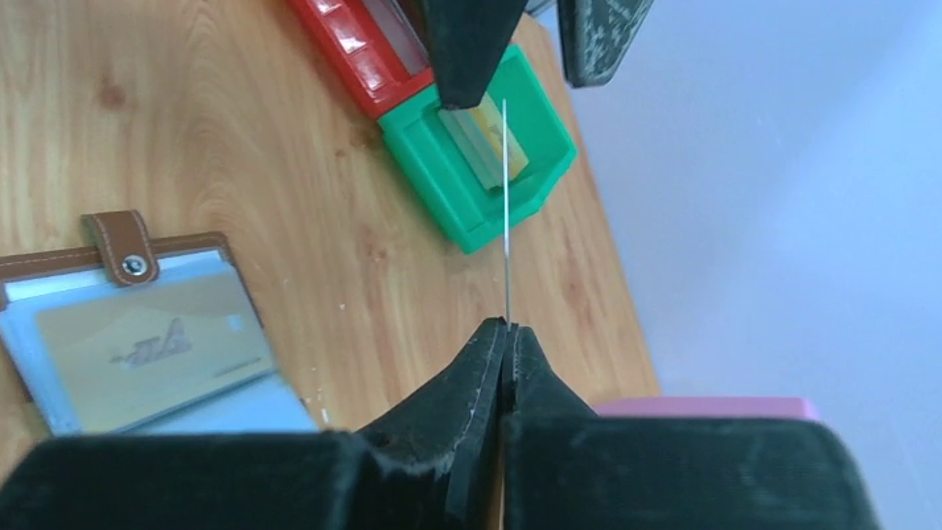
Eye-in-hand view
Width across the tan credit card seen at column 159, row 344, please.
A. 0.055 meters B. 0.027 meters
A
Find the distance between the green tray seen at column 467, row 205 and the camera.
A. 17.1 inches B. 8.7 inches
A
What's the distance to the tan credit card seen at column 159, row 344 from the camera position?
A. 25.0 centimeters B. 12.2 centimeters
A
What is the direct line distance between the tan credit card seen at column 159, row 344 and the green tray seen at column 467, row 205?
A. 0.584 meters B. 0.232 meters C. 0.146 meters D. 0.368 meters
B
